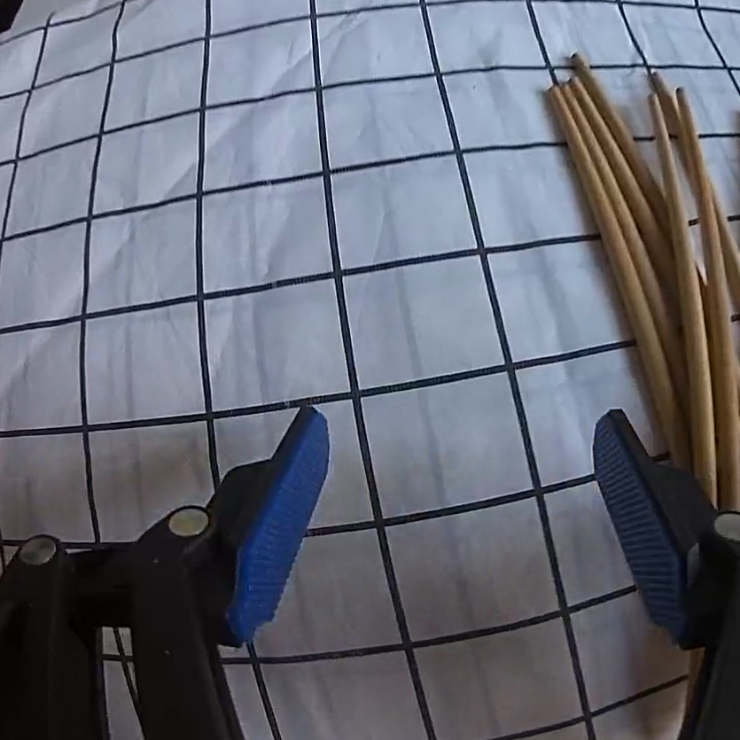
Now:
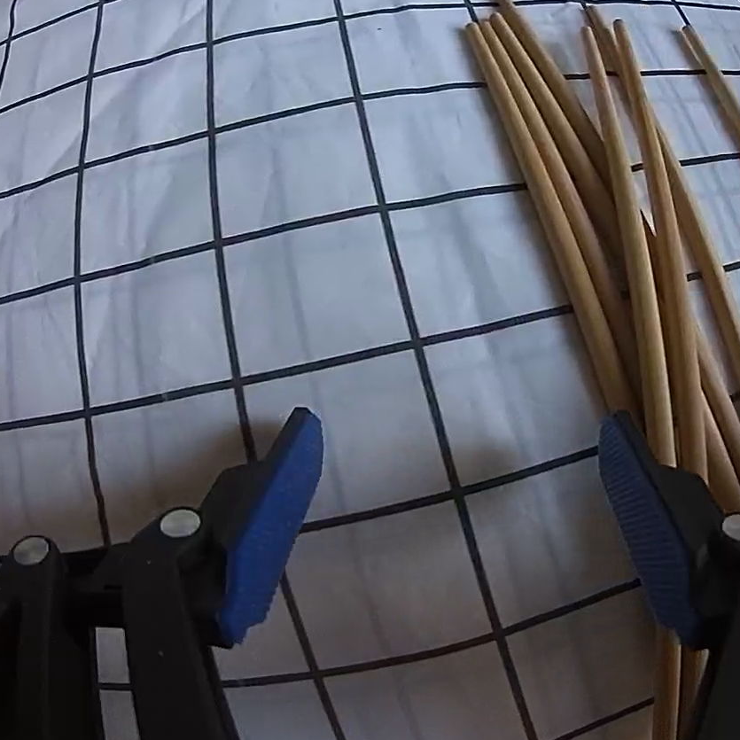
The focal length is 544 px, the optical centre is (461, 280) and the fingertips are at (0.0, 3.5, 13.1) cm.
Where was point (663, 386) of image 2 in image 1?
[707, 410]
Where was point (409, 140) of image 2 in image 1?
[502, 192]
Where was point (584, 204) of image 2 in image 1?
[647, 251]
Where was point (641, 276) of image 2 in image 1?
[693, 316]
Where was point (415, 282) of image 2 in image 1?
[508, 315]
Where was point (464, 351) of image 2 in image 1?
[548, 375]
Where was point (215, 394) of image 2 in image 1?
[335, 404]
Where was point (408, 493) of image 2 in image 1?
[498, 490]
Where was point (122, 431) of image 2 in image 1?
[245, 433]
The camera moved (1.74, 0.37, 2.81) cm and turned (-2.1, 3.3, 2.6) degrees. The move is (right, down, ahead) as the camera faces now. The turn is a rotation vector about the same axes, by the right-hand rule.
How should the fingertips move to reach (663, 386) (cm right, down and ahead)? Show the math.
Same point in image 1: (707, 410)
Lens distortion: too large to triangulate
Depth by eye ≈ 13.0 cm
Right of the camera ≈ 5.2 cm
Down from the camera ≈ 2.7 cm
Offset = (right, down, depth) - fingertips = (5.2, 2.7, 13.0) - (0.0, 3.5, 13.1) = (5.2, -0.8, -0.1) cm
Between the fingers? no
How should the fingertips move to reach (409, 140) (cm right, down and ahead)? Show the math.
Same point in image 1: (502, 192)
Lens distortion: small
With the camera's turn undone = (502, 192) rotated by (2.1, -3.3, -2.6) degrees = (466, 171)
Disparity in x = 466 - 409 = 57 px
Pixels from centre = 466 - 461 = 5 px
Depth = (focal length · move right - pixels from centre · move ahead) / disparity = (544 · 1.74 - 5 · 2.81) / 57 = (946.56 - 14.05) / 57 = 932.51 / 57 = 16.4 cm
Right of the camera = (x - centre x) · depth / focal length = (409 - 461) · 16.4 / 544 = -1.6 cm
Down from the camera = (y - centre y) · depth / focal length = (140 - 280) · 16.4 / 544 = -4.2 cm
Offset = (right, down, depth) - fingertips = (-1.6, -4.2, 16.4) - (0.0, 3.5, 13.1) = (-1.6, -7.7, 3.3) cm
Between the fingers? no
